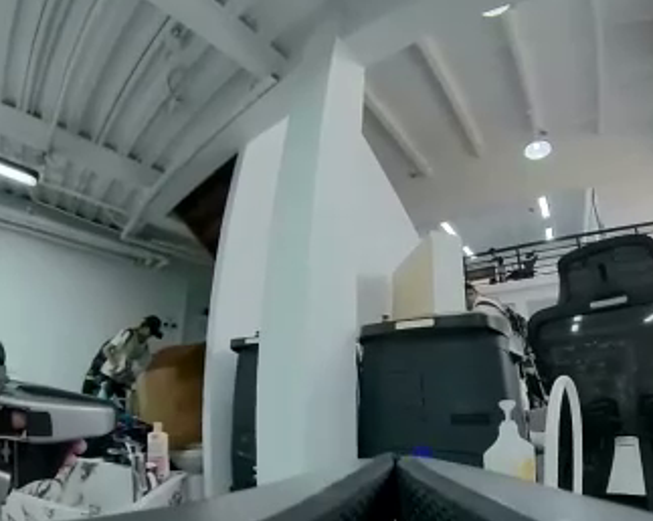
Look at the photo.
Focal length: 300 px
Looking at this photo, what's the depth of the surface at (265, 67) in m?
=> 1.65 m
At what distance from the camera does the surface at (621, 435) appear in m?
=> 0.46 m
From the camera's point of view, which is nearer: the surface at (508, 297) or the surface at (502, 362)?
=> the surface at (502, 362)
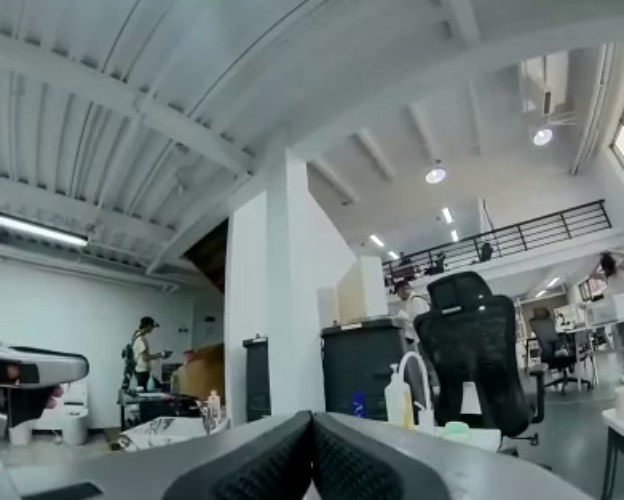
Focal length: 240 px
Looking at this photo, what's the depth of the surface at (508, 176) in m?
=> 5.33 m
At what distance from the camera does the surface at (241, 230) appear in m?
=> 2.49 m
From the camera's point of view, which is nearer: the surface at (264, 341) or the surface at (166, 277)?
=> the surface at (264, 341)
